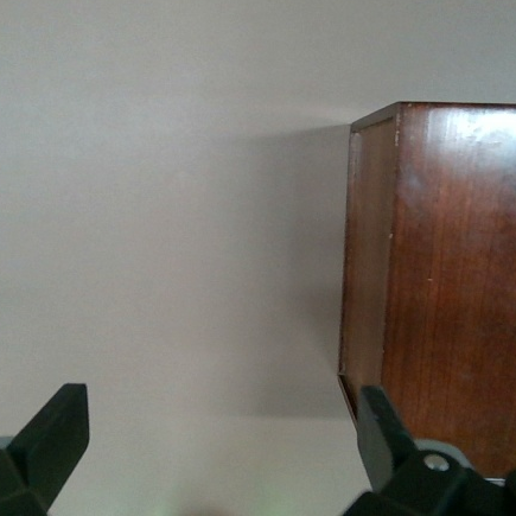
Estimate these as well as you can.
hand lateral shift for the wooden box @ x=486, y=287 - right: 0.215 m
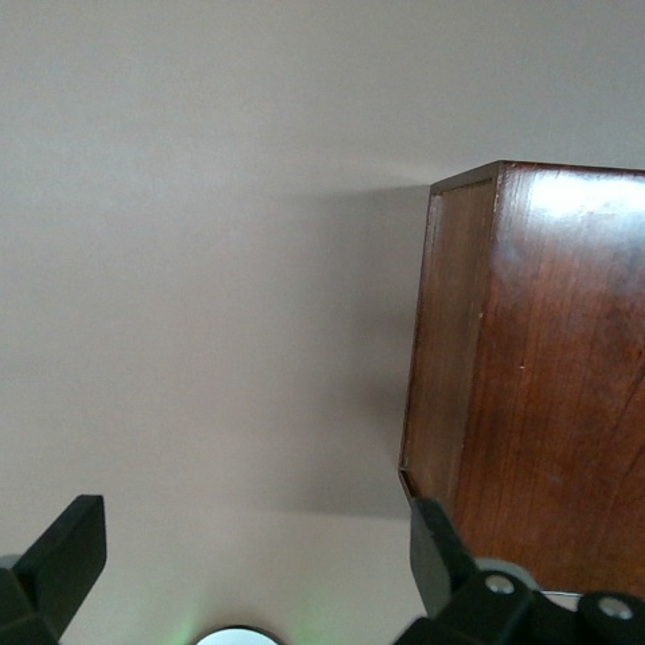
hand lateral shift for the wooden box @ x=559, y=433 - right: 0.220 m
